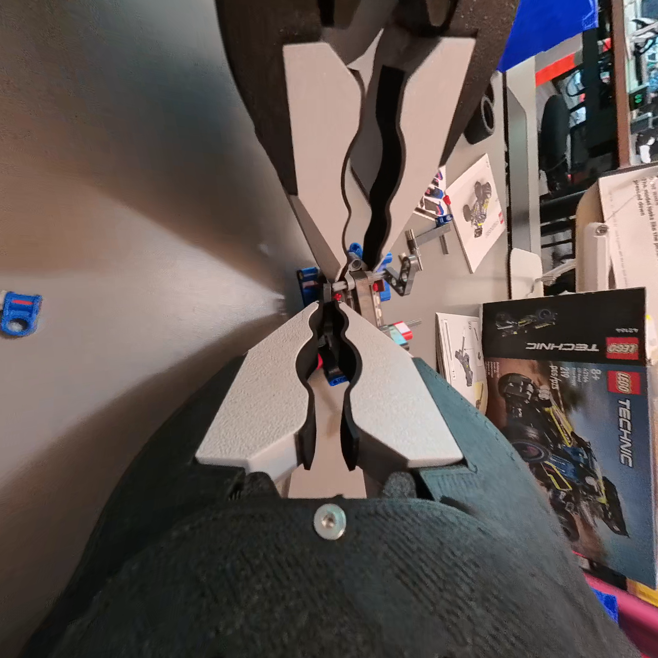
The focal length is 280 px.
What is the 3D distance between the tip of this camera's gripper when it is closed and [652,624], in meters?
0.633

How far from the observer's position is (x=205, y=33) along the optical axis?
145 millimetres

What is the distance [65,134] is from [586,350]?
1.312ft

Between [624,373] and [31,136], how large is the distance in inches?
16.41

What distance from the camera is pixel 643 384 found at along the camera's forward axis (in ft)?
0.777

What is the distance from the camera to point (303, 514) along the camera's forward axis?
0.166 ft

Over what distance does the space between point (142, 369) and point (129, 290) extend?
1.41 inches

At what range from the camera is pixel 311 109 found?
0.289 feet

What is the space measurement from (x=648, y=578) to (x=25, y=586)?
16.75 inches

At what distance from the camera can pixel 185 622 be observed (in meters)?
0.039

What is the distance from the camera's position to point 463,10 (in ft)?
0.277

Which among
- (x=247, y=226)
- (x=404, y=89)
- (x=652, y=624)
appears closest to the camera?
(x=404, y=89)

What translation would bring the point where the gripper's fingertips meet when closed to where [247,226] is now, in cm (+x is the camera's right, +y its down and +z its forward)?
(-4.7, -4.4, 0.5)

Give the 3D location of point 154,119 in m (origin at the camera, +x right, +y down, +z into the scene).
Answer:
(-0.082, -0.098, 0.130)

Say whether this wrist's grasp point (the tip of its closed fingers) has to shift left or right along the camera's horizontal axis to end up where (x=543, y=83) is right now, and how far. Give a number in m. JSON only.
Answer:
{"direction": "right", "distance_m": 1.880}

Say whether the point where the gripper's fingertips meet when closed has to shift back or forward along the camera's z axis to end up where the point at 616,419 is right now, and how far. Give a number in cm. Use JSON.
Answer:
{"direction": "forward", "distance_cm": 9.7}

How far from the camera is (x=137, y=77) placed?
125 millimetres

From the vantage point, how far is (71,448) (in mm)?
109

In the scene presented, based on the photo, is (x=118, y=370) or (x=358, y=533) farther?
(x=118, y=370)

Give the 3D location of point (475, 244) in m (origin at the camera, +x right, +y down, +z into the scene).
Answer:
(0.183, -0.105, 0.344)

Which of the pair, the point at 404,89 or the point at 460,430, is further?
the point at 404,89

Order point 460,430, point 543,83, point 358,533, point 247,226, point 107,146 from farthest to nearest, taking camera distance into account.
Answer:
point 543,83 → point 247,226 → point 107,146 → point 460,430 → point 358,533

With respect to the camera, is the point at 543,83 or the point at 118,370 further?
the point at 543,83

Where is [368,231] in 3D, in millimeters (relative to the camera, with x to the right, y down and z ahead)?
(21, -52, 147)

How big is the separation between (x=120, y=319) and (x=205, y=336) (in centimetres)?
3.6

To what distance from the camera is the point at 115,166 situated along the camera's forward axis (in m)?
0.120

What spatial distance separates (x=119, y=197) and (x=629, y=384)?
15.41 inches
